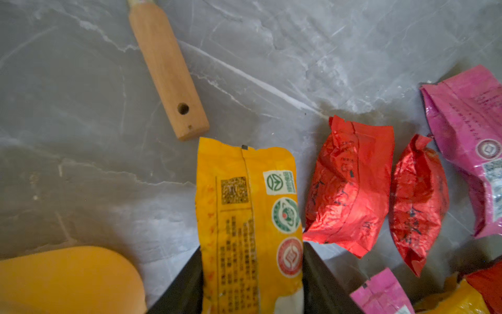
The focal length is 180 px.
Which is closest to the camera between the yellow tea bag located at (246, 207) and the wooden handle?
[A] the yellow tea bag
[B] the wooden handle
A

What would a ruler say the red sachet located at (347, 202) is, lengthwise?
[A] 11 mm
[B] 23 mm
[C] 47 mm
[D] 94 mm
D

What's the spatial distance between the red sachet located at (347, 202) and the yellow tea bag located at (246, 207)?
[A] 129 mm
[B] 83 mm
B

